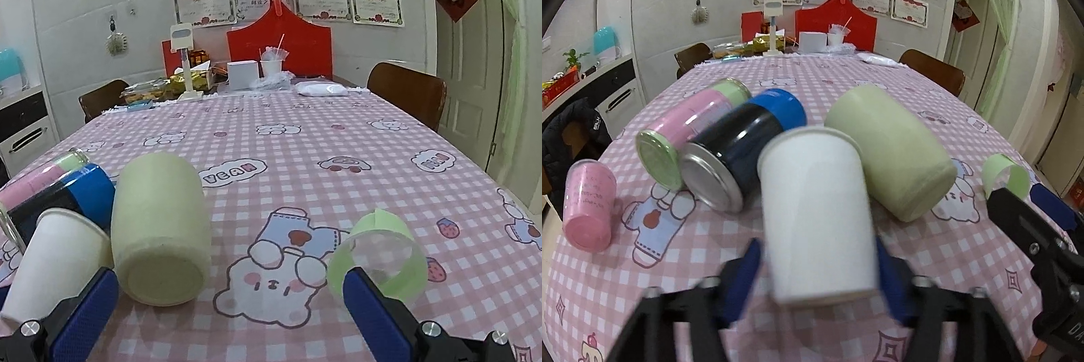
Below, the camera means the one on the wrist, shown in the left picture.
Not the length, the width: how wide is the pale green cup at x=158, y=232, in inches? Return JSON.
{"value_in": 2.7}
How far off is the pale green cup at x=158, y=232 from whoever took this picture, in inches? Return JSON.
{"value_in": 6.2}
